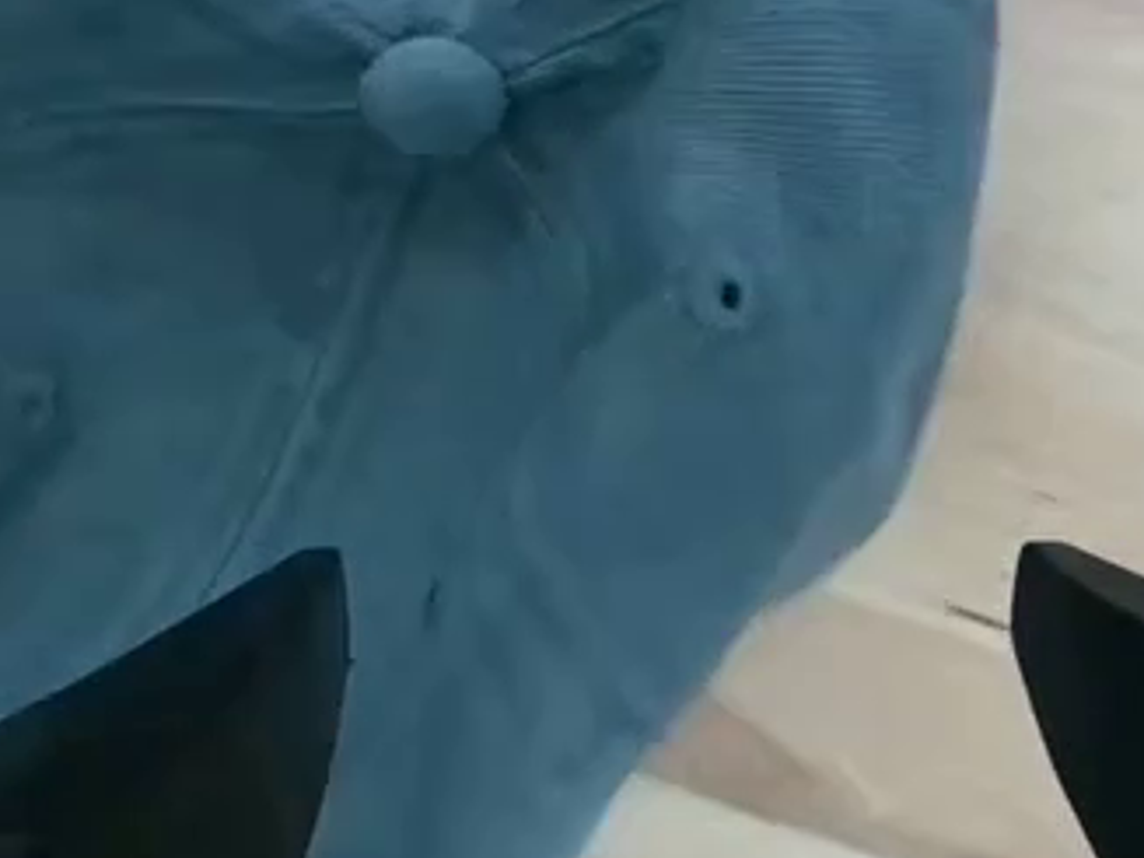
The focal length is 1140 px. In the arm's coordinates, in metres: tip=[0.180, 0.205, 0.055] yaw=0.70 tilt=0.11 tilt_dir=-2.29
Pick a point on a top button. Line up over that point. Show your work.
Top button: pixel (435, 89)
Spot straight below the gripper: (715, 520)
Error right in the image ≈ -0.040 m
Error up in the image ≈ 0.041 m
Image right, in the arm's axes = (cos(yaw), sin(yaw)) = (cos(0.70), sin(0.70)) = (0.765, 0.644)
Image up, in the arm's axes = (-sin(yaw), cos(yaw)) = (-0.644, 0.765)
Move = error right * image right + error up * image up = -0.040 * (0.765, 0.644) + 0.041 * (-0.644, 0.765) = (-0.057, 0.006) m
New position = tip + move = (0.180, 0.205) + (-0.057, 0.006) = (0.123, 0.211) m
Distance to move = sqrt((-0.057)^2 + 0.006^2) = 0.057 m
Lined up to begin with (within 0.02 m)? 0.057 >= 0.02, so no
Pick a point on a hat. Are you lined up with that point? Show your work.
Hat: pixel (208, 180)
Spot straight below the gripper: (715, 520)
Error right in the image ≈ -0.075 m
Error up in the image ≈ 0.028 m
Image right, in the arm's axes = (cos(yaw), sin(yaw)) = (cos(0.70), sin(0.70)) = (0.765, 0.644)
Image up, in the arm's axes = (-sin(yaw), cos(yaw)) = (-0.644, 0.765)
Move = error right * image right + error up * image up = -0.075 * (0.765, 0.644) + 0.028 * (-0.644, 0.765) = (-0.075, -0.027) m
New position = tip + move = (0.180, 0.205) + (-0.075, -0.027) = (0.105, 0.178) m
Distance to move = sqrt((-0.075)^2 + (-0.027)^2) = 0.080 m
Lined up (within 0.02 m)? 0.080 >= 0.02, so no
